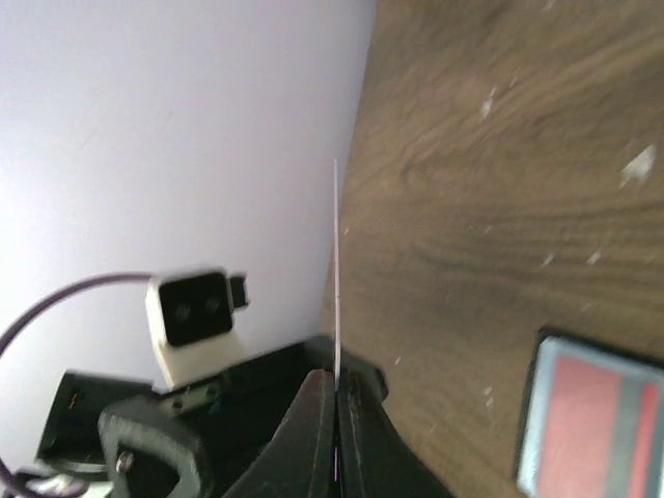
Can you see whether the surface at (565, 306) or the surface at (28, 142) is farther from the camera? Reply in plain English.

the surface at (28, 142)

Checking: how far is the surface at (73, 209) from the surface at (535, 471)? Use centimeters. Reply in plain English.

About 67.7 centimetres.

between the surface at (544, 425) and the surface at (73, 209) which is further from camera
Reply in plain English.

The surface at (73, 209) is further away.

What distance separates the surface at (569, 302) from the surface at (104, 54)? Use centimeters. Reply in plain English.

Around 71.1 centimetres.

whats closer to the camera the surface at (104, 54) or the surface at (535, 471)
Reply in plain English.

It's the surface at (535, 471).

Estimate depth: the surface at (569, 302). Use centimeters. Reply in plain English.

Close to 25.5 centimetres.

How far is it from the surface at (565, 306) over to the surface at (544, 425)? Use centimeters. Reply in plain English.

Straight line: 7.5 centimetres.

